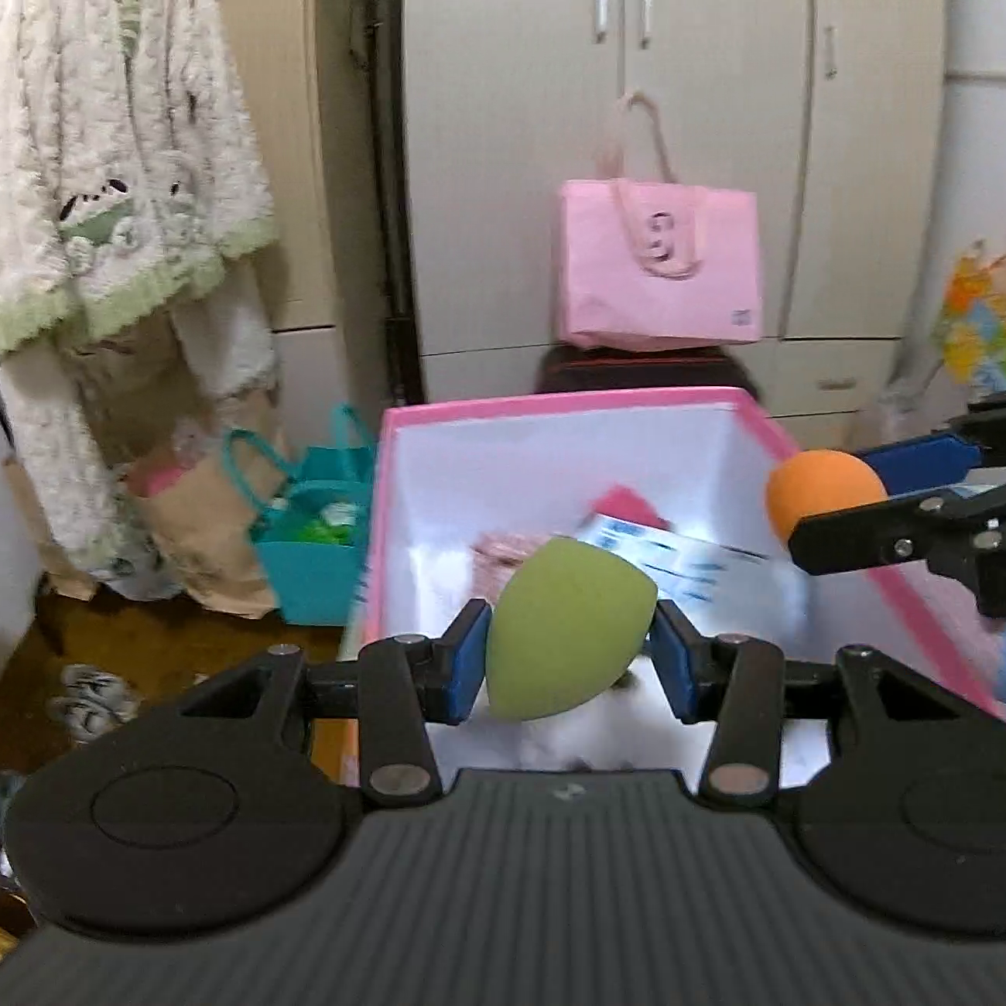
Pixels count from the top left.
Prompt: If this photo were flipped left-to-right, would the orange sponge at (810,484) be to the right or left of the green egg-shaped sponge at (573,616)?
Response: left

Prompt: If a hook dragged the orange sponge at (810,484) horizontally until it lined up with the picture's centre, would it move right or left?
Response: left

Prompt: If a marble started at the pink tote bag at (659,267) and rolled straight toward the right edge of the photo, would it cross the photo's centre line?
Response: no

Prompt: To push the pink tote bag at (659,267) off the farther of the photo's left and right edges, which side of it do I poke, right or left?
Response: right

